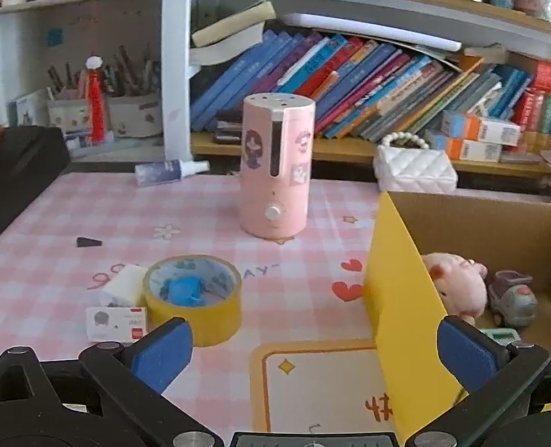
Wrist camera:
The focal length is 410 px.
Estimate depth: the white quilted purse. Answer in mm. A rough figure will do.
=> 608mm.
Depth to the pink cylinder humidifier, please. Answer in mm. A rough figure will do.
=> 472mm.
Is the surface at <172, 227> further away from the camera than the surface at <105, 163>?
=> No.
